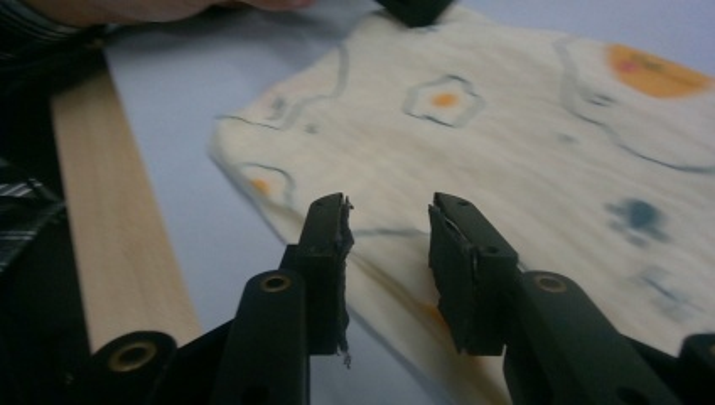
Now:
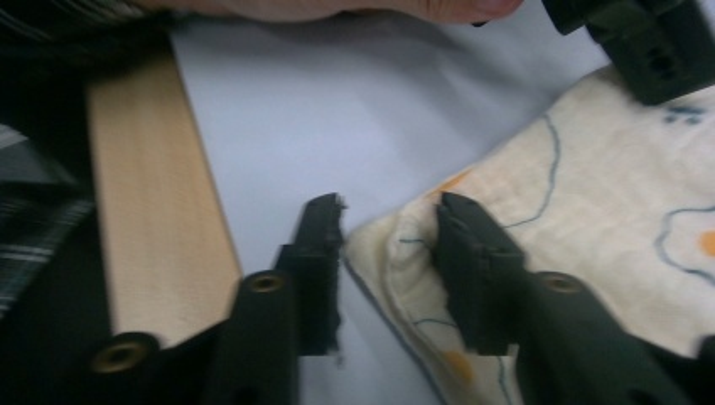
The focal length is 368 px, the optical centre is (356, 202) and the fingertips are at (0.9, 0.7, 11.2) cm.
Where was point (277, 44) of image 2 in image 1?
[178, 41]
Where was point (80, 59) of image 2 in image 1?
[36, 70]
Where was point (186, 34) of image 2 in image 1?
[114, 45]
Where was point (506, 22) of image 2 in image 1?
out of view
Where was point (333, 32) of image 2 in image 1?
[215, 26]
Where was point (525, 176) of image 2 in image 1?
[323, 79]
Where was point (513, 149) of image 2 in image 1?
[319, 66]
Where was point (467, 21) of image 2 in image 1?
[293, 6]
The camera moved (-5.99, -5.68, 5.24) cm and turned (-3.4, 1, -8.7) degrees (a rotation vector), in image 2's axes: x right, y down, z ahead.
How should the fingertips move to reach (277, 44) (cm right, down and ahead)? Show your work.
Same point in image 1: (178, 41)
Lens distortion: small
Without the rotation = (178, 41) rotated by (3.4, -1, 8.7) degrees = (194, -14)
Disparity in x = 194 - 277 = -83 px
Pixels from centre = 194 - 356 = -162 px
Depth = (focal length × move right - pixels from centre × move ahead) / disparity = (368 × (-5.99) - (-162) × 5.24) / (-83) = (-2204.32 - (-848.88)) / (-83) = -1355.44 / (-83) = 16.3 cm
Right of the camera = (x - centre x) × depth / focal length = (277 - 356) × 16.3 / 368 = -3.5 cm
Down from the camera = (y - centre y) × depth / focal length = (44 - 202) × 16.3 / 368 = -7.0 cm
Offset = (right, down, depth) - fingertips = (-3.5, -7.0, 16.3) - (0.9, 0.7, 11.2) = (-4.4, -7.7, 5.1) cm
Would the fingertips close on that exact spot? no
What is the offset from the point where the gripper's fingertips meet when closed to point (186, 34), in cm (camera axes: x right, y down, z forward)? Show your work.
Same point in image 1: (114, 45)
Lens distortion: small
Without the rotation = (114, 45) rotated by (3.4, -1, 8.7) degrees = (127, -21)
Disparity in x = 127 - 186 = -59 px
Pixels from centre = 127 - 356 = -229 px
Depth = (focal length × move right - pixels from centre × move ahead) / disparity = (368 × (-5.99) - (-229) × 5.24) / (-59) = (-2204.32 - (-1199.96)) / (-59) = -1004.36 / (-59) = 17.0 cm
Right of the camera = (x - centre x) × depth / focal length = (186 - 356) × 17.0 / 368 = -7.9 cm
Down from the camera = (y - centre y) × depth / focal length = (34 - 202) × 17.0 / 368 = -7.8 cm
Offset = (right, down, depth) - fingertips = (-7.9, -7.8, 17.0) - (0.9, 0.7, 11.2) = (-8.8, -8.5, 5.8) cm
Would the fingertips close on that exact spot? no
